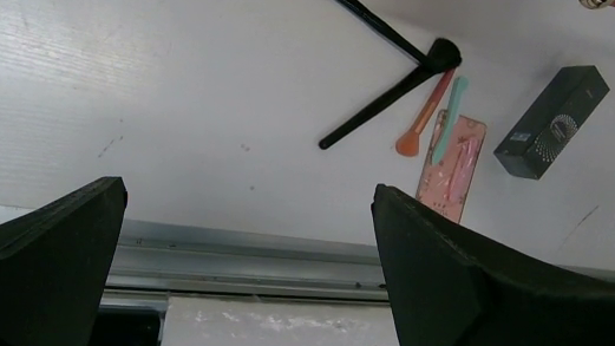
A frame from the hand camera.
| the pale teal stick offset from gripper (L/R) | 22.4 cm to the right. |
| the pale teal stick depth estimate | 52.2 cm. |
